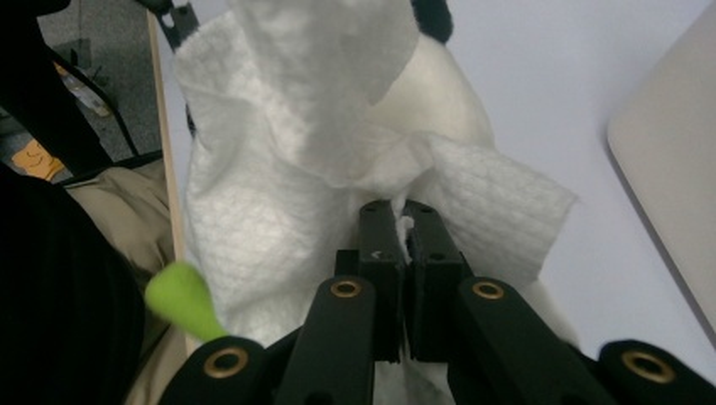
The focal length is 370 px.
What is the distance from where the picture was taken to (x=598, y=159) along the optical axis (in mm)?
274

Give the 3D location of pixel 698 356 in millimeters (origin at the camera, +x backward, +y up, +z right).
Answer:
(-217, -91, 202)

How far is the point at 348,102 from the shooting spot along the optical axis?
0.100 metres

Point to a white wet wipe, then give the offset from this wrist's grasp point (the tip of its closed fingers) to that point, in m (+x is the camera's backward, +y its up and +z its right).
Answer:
[323, 142], offset (0.016, 0.022, -0.018)

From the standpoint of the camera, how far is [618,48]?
31.8 cm

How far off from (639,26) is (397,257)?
1.281 ft

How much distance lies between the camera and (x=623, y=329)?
224 mm

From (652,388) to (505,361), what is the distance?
0.019 metres

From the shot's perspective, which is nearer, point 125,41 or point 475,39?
point 475,39

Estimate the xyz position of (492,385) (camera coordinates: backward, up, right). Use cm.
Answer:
(-5.4, -2.7, 2.0)

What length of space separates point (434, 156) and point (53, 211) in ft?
1.180

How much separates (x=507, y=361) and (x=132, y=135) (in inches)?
50.15

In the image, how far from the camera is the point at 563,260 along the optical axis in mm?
243

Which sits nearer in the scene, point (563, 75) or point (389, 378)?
point (389, 378)

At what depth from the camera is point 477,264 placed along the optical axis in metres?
0.111

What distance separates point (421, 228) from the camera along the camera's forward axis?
0.088m

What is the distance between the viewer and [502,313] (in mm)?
62
